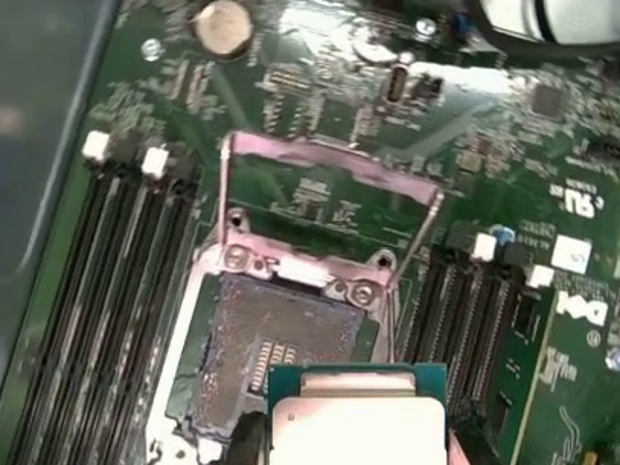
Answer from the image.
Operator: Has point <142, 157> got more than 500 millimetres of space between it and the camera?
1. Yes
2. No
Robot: 2.
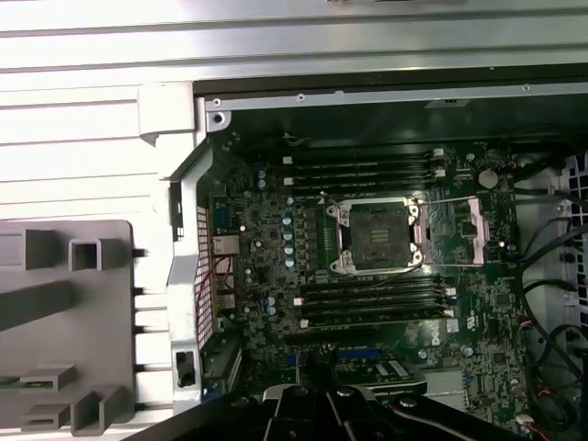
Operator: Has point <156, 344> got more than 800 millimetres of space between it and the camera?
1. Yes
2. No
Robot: 2.
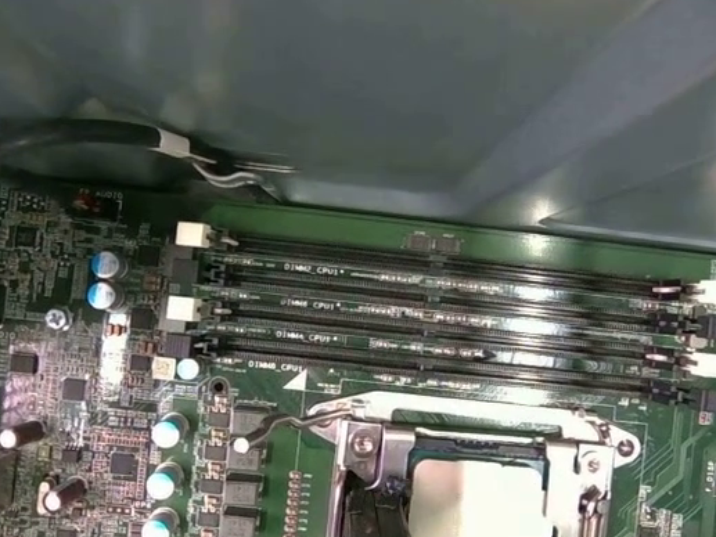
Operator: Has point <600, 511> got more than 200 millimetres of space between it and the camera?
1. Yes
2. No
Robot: 2.
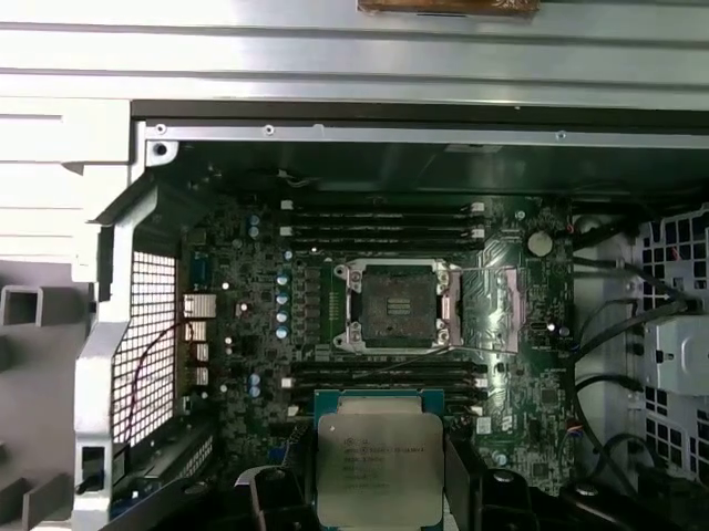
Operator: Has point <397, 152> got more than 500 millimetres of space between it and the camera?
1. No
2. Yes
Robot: 1.
